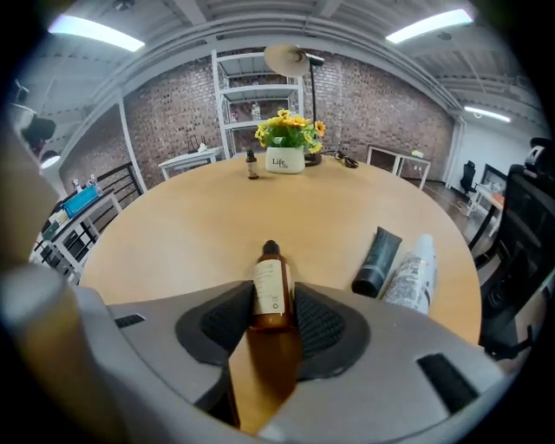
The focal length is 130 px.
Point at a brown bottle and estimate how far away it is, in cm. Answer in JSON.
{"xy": [272, 312], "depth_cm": 8.4}
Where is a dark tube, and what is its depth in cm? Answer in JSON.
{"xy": [373, 273], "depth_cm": 8.8}
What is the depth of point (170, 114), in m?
1.54
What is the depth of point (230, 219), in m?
0.21
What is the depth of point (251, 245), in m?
0.16
